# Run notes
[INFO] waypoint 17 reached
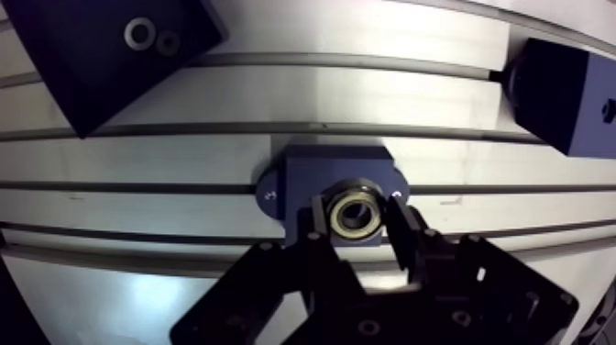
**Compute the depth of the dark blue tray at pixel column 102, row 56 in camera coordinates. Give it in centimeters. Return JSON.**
{"result_cm": 21.3}

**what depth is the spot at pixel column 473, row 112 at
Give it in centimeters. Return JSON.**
{"result_cm": 24.7}

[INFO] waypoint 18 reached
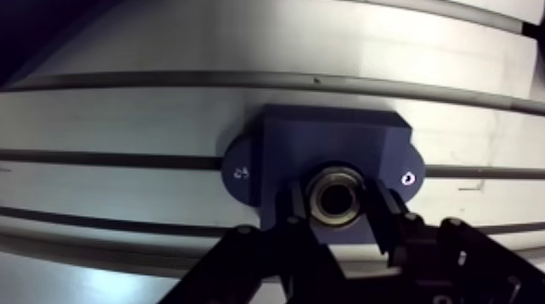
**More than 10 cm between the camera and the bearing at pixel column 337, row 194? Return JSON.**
{"result": true}

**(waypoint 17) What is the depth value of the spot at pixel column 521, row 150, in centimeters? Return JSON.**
{"result_cm": 26.3}

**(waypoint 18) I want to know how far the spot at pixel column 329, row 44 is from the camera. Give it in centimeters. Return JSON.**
{"result_cm": 17.6}

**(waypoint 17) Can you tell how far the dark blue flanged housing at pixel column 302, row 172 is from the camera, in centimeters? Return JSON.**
{"result_cm": 23.8}

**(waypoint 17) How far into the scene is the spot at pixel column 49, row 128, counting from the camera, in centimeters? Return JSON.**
{"result_cm": 24.8}

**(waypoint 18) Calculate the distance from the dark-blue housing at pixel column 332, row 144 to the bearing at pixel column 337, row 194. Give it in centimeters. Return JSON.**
{"result_cm": 2.6}

